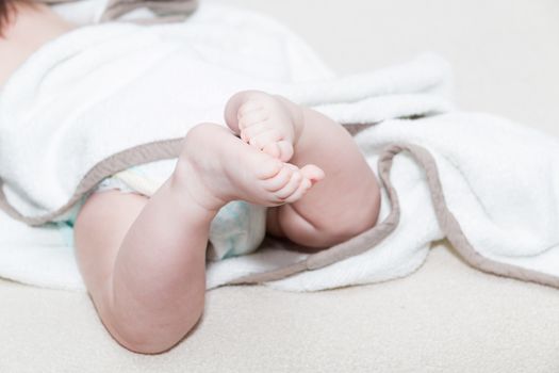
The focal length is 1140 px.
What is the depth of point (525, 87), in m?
1.049
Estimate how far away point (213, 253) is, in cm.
82.6
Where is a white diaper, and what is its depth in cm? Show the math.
Location: (225, 225)
Opposite edges: (105, 178), (263, 238)
Size in pixels = sqrt((263 - 105)^2 + (238 - 178)^2) = 169 px
Real size: about 12.0 cm
Distance = focal length * real size / size in pixels = 1140 * 12.0 / 169 = 80.9 cm
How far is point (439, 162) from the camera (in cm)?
84.0
